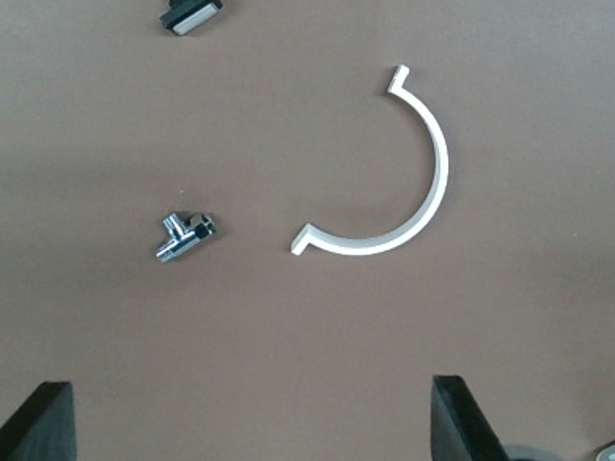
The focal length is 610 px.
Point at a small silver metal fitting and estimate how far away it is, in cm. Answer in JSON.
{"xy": [189, 233], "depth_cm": 55.6}
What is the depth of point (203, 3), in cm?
51.7
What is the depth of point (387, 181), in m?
0.56
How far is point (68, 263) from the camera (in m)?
0.58
